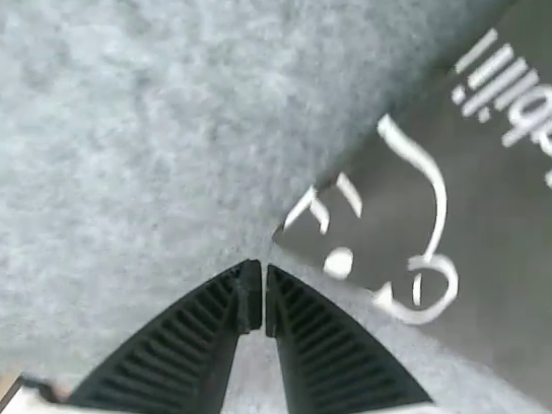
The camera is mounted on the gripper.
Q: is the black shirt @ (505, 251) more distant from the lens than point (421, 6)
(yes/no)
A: Yes.
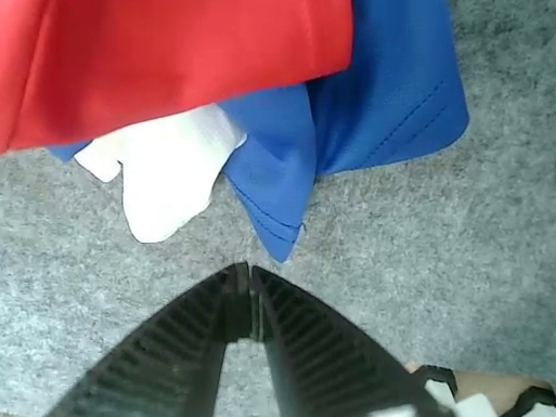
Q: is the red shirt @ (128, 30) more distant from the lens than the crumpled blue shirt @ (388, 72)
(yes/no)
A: No.
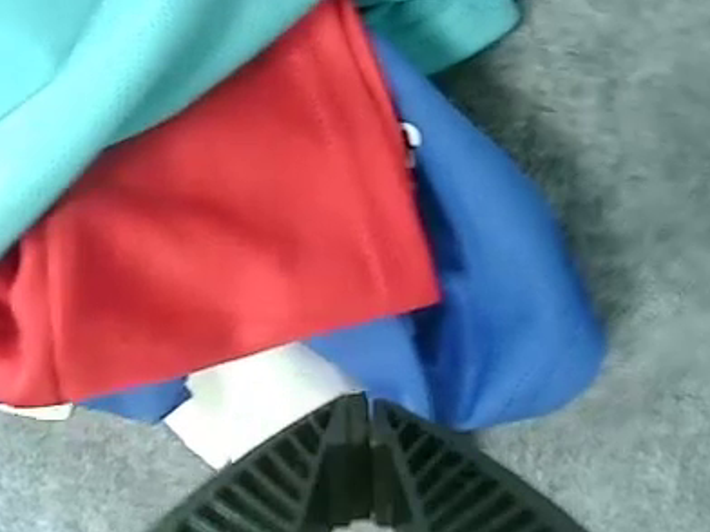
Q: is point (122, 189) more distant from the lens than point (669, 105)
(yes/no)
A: No.
